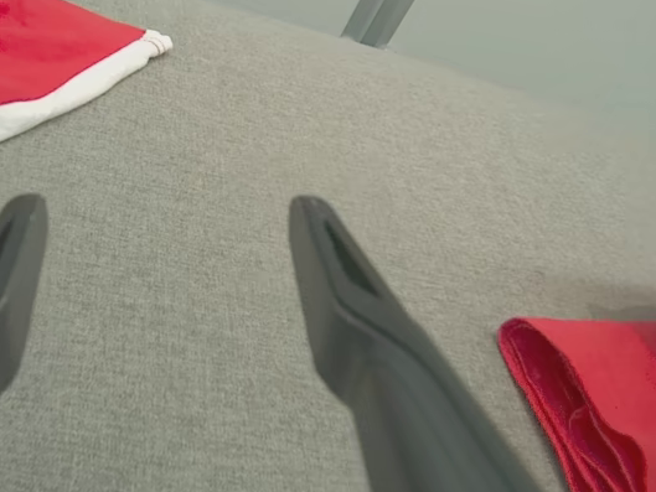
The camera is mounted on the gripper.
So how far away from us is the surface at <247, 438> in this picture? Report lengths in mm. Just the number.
202
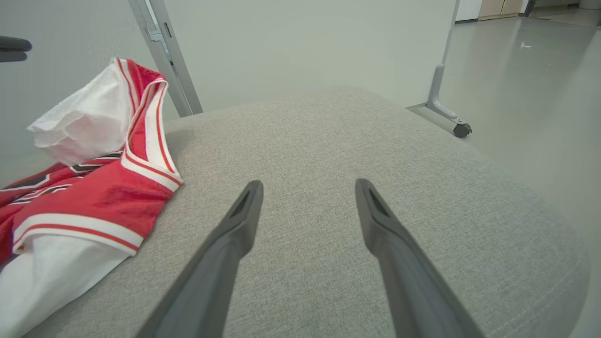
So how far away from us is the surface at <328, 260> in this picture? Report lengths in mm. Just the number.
191
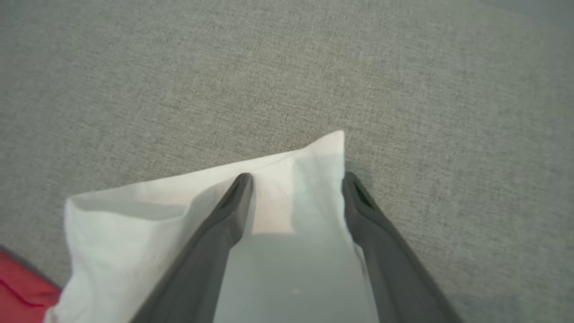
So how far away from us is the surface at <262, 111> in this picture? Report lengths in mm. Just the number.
112
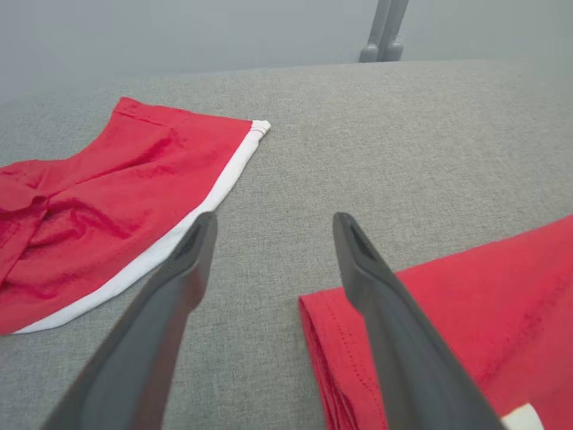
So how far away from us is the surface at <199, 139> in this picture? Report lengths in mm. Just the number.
250
